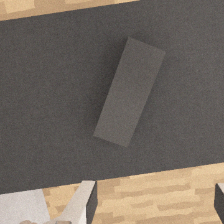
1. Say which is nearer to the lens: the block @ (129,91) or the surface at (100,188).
the block @ (129,91)
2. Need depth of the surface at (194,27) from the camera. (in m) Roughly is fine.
0.31 m
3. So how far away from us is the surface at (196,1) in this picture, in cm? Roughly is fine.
30 cm
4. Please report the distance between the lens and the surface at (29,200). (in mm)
1075 mm
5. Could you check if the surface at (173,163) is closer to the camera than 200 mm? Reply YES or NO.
NO
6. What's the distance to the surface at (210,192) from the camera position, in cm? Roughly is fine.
38 cm
